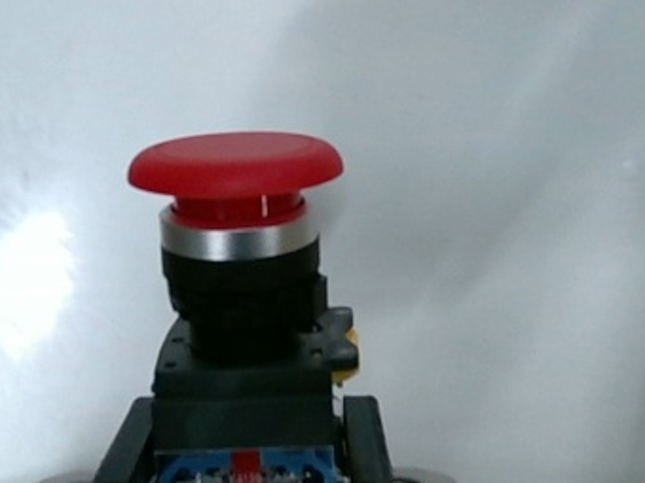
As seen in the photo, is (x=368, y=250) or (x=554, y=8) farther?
(x=368, y=250)

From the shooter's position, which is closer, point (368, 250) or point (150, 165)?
point (150, 165)

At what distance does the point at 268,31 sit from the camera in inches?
7.38

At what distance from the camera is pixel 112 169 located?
200 mm

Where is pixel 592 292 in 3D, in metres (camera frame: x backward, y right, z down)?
(-0.211, 0.076, 0.014)

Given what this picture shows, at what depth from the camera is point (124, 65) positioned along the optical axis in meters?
0.191

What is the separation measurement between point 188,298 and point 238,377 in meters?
0.017

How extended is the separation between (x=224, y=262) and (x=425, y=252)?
0.091 metres

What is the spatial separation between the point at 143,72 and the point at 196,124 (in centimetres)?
2.0

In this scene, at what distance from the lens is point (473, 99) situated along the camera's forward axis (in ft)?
0.633

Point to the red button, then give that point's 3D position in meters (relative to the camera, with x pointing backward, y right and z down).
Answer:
[239, 207], at (-0.131, -0.015, -0.006)

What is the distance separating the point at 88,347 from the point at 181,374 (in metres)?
0.094

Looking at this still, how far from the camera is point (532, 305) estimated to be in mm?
213

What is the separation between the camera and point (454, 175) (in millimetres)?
200

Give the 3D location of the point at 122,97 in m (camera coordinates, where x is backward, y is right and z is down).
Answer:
(-0.194, -0.054, -0.039)

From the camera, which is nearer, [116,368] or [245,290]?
[245,290]

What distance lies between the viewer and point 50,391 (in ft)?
0.731

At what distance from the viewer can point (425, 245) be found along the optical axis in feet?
0.681
